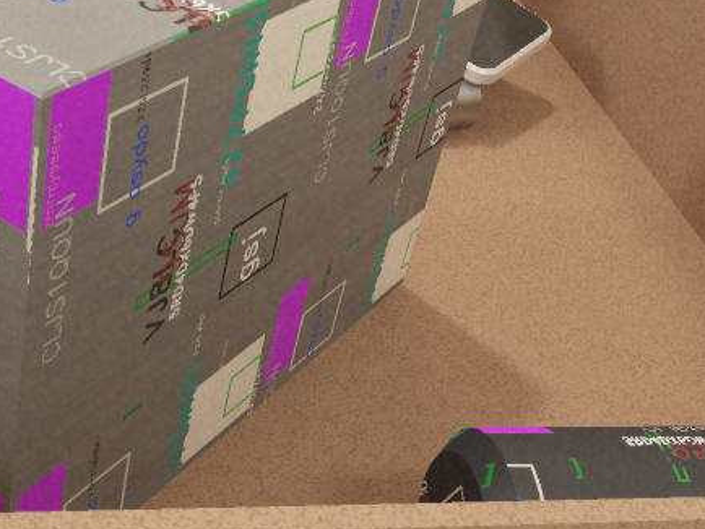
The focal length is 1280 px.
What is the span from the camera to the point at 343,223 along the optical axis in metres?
0.39

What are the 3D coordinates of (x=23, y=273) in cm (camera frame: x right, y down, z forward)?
(-6.5, 0.2, 25.3)

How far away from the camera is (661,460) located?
328 mm

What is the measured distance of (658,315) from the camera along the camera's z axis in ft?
1.62

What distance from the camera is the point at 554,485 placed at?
0.31m

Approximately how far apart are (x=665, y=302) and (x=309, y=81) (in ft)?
0.75

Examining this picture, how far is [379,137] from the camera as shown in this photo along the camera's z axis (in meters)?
0.39

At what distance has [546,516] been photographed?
0.718 ft

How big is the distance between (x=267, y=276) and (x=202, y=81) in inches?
3.64

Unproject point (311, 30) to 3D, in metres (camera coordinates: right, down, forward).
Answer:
(-0.010, -0.057, 0.312)

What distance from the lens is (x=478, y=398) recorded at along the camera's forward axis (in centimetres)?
43.0

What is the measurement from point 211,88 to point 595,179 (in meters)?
0.32

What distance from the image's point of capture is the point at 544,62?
664 millimetres
